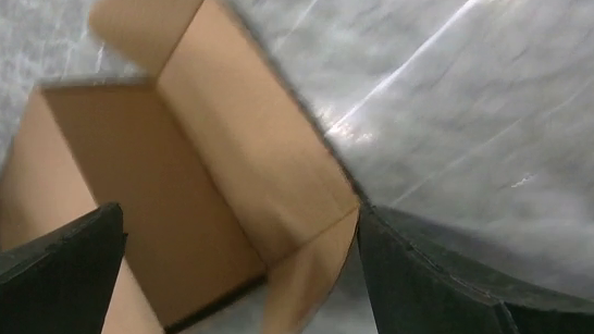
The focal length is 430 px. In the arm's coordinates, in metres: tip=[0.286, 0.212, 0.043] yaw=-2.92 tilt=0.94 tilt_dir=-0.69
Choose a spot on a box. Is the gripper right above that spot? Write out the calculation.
Box: at (235, 196)
Spot straight below the gripper: (287, 198)
Offset right in the picture ≈ -0.027 m
Offset up in the picture ≈ -0.003 m
Picture right, in the arm's axes = (cos(yaw), sin(yaw)) = (cos(-2.92), sin(-2.92)) = (-0.976, -0.220)
Picture up, in the arm's axes = (-sin(yaw), cos(yaw)) = (0.220, -0.976)
Move = offset right * picture right + offset up * picture up = -0.027 * (-0.976, -0.220) + (-0.003) * (0.220, -0.976) = (0.026, 0.009) m
New position = tip + move = (0.286, 0.212) + (0.026, 0.009) = (0.312, 0.221) m
Length of the move = sqrt(0.026^2 + 0.009^2) = 0.028 m
Lined up (within 0.02 m)? 0.028 >= 0.02, so no
